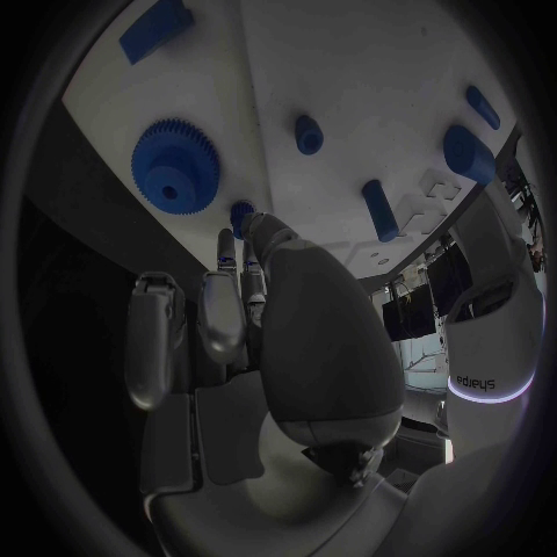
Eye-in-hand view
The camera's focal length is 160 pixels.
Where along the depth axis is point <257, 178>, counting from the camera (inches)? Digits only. 4.2
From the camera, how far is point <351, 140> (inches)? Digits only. 2.9
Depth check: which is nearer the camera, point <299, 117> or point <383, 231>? point <299, 117>
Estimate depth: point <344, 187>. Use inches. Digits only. 4.1
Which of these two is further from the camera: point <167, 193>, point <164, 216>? point <164, 216>
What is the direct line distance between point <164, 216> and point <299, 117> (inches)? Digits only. 5.2
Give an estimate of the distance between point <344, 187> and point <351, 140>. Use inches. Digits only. 1.3
